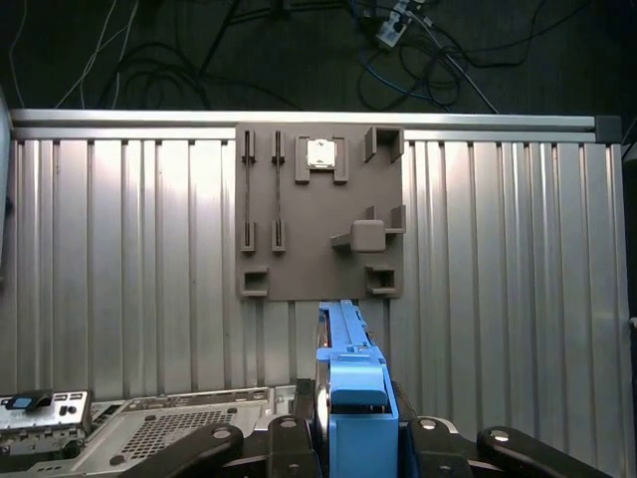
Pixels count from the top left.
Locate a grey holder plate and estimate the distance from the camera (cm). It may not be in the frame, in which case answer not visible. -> (318, 209), 48 cm
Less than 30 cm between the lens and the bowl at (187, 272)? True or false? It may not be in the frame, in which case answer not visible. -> not visible
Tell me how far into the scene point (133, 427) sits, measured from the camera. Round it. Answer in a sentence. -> Its depth is about 37 cm.
